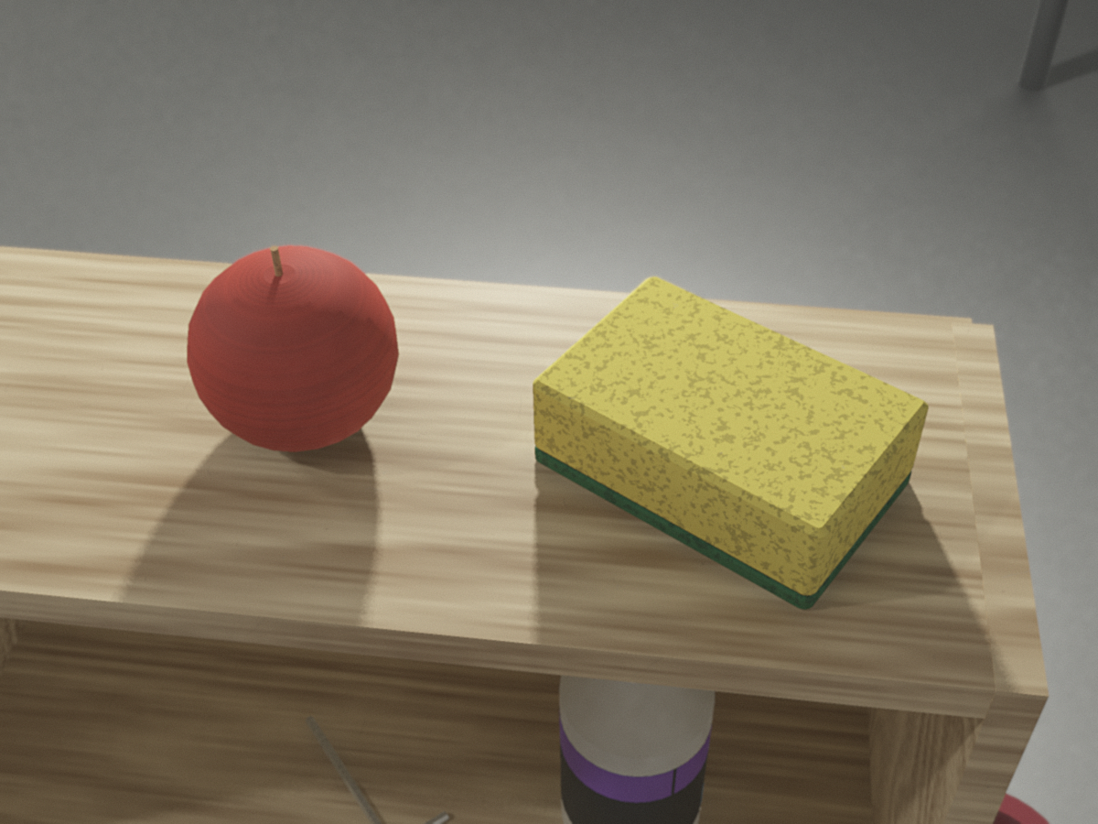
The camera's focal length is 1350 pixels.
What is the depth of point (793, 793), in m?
0.590
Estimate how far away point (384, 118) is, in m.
1.368
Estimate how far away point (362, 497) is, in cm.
43.8
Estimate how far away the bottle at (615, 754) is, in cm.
51.8
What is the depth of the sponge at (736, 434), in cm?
42.2
